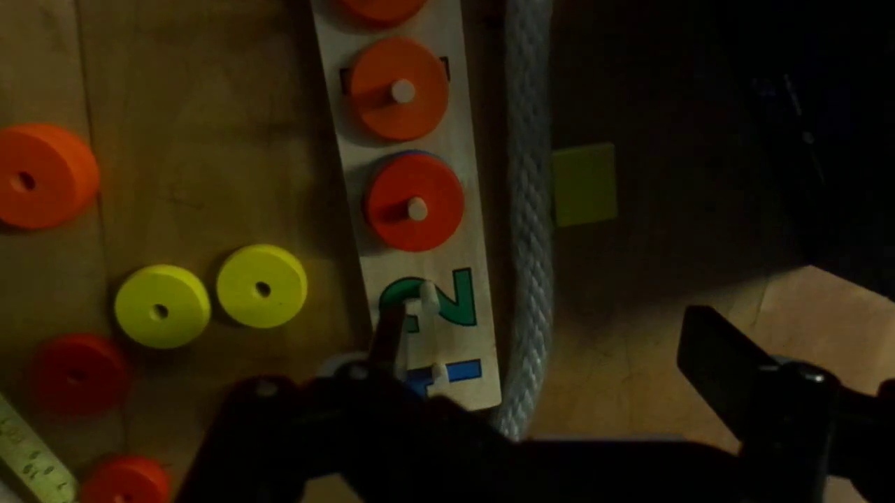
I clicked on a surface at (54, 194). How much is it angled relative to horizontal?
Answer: 2°.
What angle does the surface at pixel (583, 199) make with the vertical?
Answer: 84°.
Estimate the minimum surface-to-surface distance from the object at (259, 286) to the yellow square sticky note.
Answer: 10.8 centimeters.
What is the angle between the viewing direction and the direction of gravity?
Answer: 20°.
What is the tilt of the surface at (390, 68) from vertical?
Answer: 90°.
